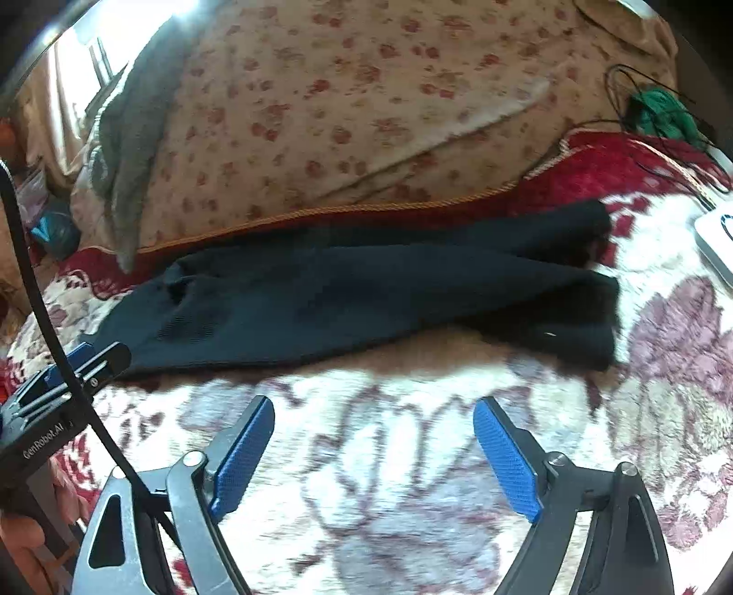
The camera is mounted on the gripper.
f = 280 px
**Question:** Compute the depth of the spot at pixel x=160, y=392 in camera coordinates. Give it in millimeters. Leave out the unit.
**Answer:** 209

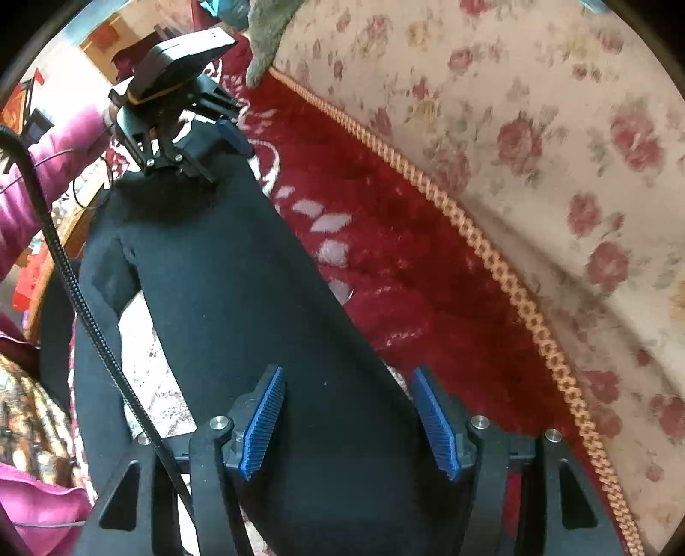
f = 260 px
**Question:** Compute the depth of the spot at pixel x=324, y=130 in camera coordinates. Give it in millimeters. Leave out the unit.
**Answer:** 221

